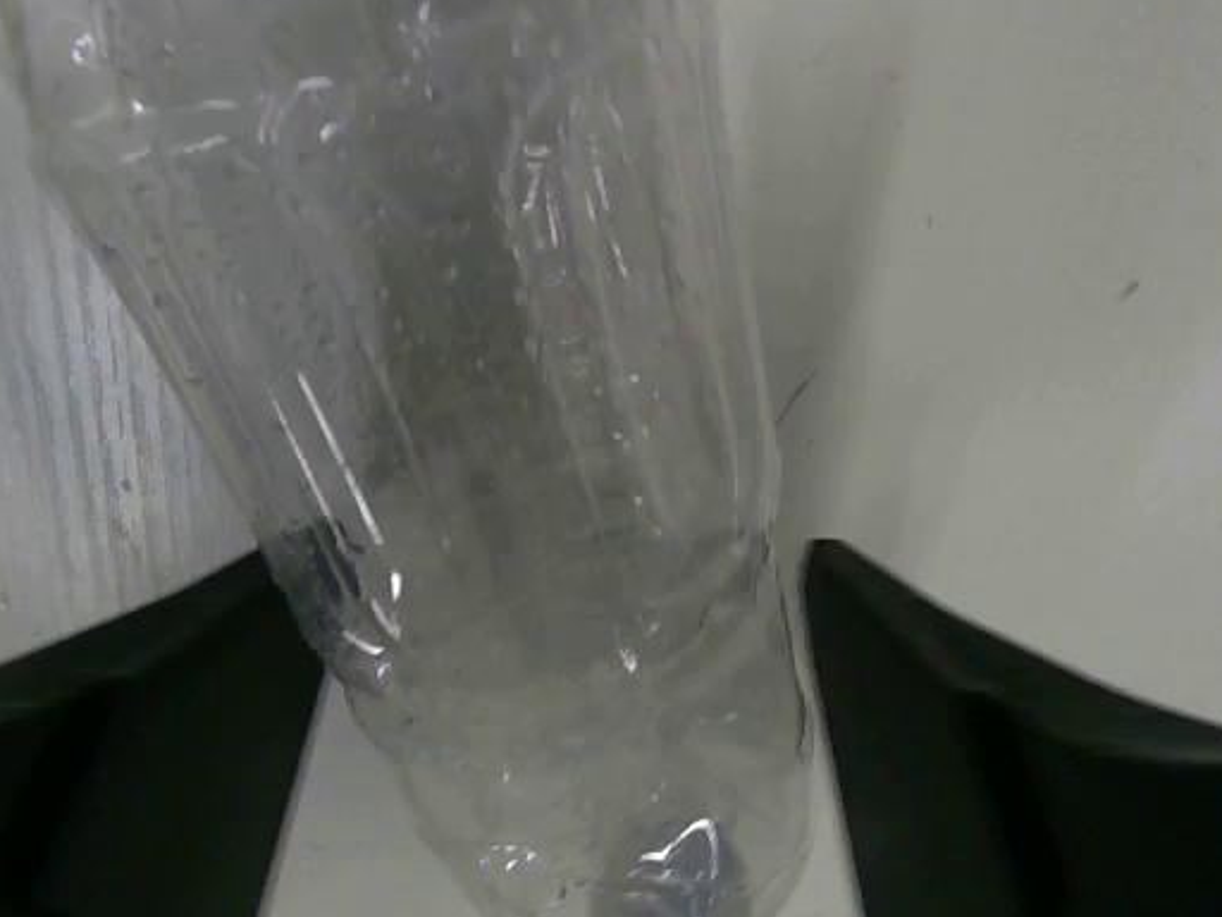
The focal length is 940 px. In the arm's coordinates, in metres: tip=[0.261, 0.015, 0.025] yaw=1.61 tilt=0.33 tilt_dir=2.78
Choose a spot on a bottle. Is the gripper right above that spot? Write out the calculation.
Bottle: pixel (378, 139)
Going straight down, the gripper lands at: (559, 506)
Gap right in the image ~ -0.024 m
Gap up in the image ~ 0.062 m
Image right, in the arm's axes = (cos(yaw), sin(yaw)) = (cos(1.61), sin(1.61)) = (-0.039, 0.999)
Image up, in the arm's axes = (-sin(yaw), cos(yaw)) = (-0.999, -0.039)
Move = gap right * image right + gap up * image up = -0.024 * (-0.039, 0.999) + 0.062 * (-0.999, -0.039) = (-0.061, -0.026) m
Target = tip + move = (0.261, 0.015) + (-0.061, -0.026) = (0.200, -0.011) m
Distance to move = sqrt((-0.061)**2 + (-0.026)**2) = 0.066 m
Lined up (within 0.02 m)? 0.066 >= 0.02, so no
